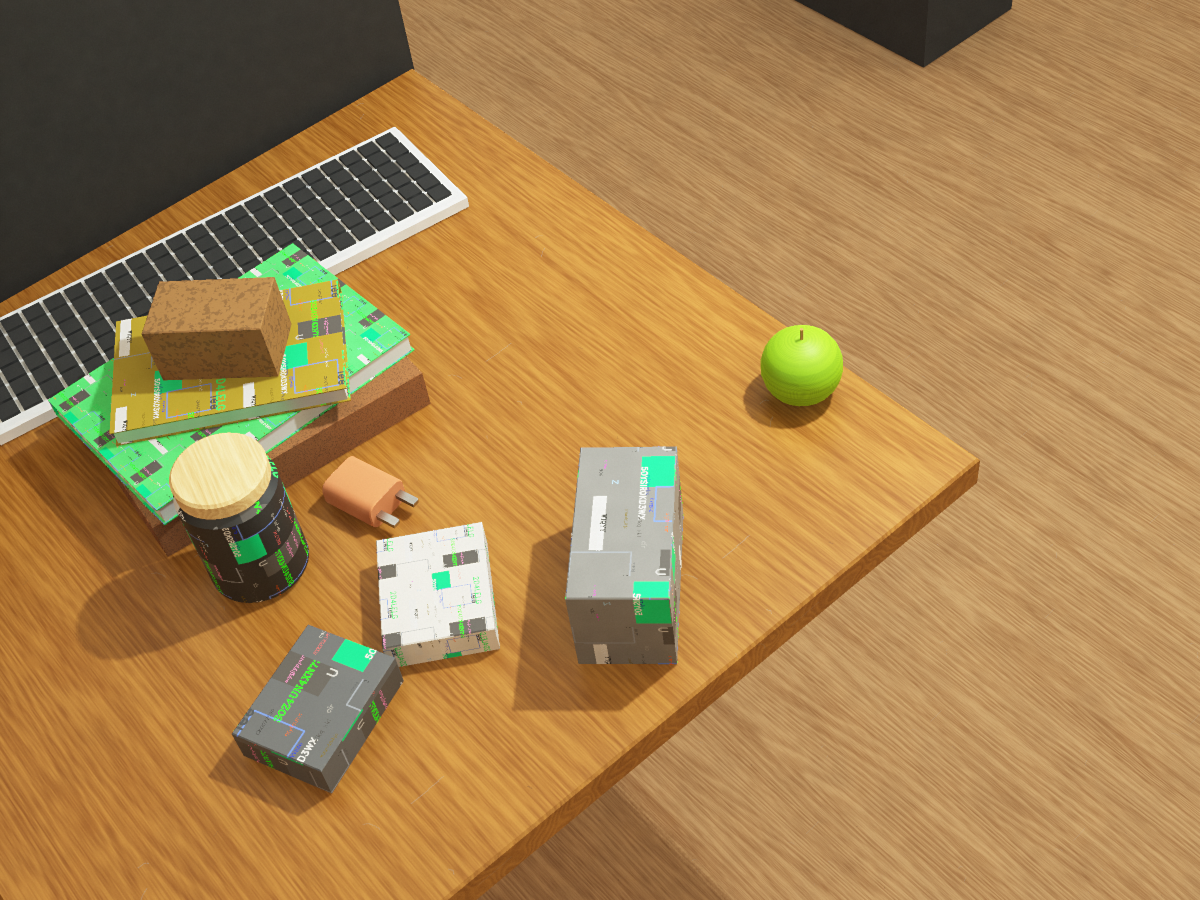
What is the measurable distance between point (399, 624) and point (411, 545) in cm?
6.6

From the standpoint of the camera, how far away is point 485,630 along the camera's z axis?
3.317 feet

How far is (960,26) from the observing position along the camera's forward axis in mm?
2373

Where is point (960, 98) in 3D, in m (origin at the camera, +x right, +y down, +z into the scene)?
(0.549, -0.535, 2.317)

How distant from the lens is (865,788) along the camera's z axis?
1597 millimetres

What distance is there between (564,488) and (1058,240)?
4.013ft

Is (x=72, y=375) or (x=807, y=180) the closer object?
(x=72, y=375)

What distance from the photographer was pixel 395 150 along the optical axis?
4.480ft

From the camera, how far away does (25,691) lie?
1047 mm

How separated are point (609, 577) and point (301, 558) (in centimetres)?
24.3

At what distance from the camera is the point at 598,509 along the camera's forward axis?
1.00m

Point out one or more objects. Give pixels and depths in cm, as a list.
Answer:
- keyboard (227, 243): 130.6 cm

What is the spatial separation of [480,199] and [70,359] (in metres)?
0.37

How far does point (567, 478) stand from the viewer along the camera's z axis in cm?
112.1

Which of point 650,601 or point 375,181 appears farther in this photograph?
point 375,181

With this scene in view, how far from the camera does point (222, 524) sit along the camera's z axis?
100.4cm

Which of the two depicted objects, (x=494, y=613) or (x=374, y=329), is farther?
(x=374, y=329)

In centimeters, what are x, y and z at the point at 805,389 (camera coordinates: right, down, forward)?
(15.0, -4.4, 110.8)
